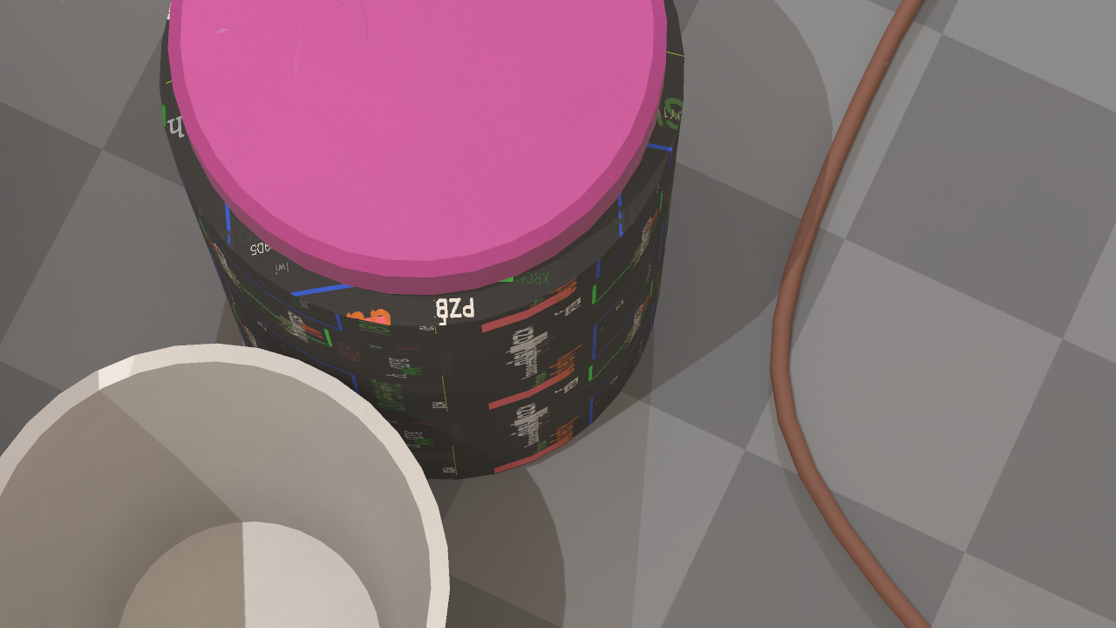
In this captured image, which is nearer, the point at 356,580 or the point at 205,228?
the point at 205,228

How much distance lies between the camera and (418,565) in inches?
23.34

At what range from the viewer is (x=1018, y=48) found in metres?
0.688

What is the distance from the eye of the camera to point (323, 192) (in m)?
0.524

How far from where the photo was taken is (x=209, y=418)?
0.609 metres

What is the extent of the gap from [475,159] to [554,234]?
0.052 feet

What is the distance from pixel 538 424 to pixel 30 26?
134mm

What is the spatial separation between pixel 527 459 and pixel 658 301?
42 mm

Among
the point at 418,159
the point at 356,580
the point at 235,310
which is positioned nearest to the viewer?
the point at 418,159

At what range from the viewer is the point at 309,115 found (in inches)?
20.72

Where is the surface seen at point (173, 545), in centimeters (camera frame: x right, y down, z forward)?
(-7.1, 4.2, 66.2)

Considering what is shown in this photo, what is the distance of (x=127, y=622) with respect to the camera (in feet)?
2.163

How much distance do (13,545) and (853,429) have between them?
0.543 feet

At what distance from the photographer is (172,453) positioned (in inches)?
24.48

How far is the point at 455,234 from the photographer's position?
52.2 cm

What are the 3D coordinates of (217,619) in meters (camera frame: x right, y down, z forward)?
(-0.062, 0.056, 0.659)

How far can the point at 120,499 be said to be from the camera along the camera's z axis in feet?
2.056

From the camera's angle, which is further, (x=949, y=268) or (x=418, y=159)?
(x=949, y=268)

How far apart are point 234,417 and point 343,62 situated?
0.100 meters

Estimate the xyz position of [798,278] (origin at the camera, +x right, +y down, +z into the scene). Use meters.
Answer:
(0.045, -0.007, 0.675)

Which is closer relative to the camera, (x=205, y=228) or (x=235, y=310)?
(x=205, y=228)

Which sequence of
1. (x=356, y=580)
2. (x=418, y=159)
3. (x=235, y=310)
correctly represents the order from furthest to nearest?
(x=356, y=580), (x=235, y=310), (x=418, y=159)
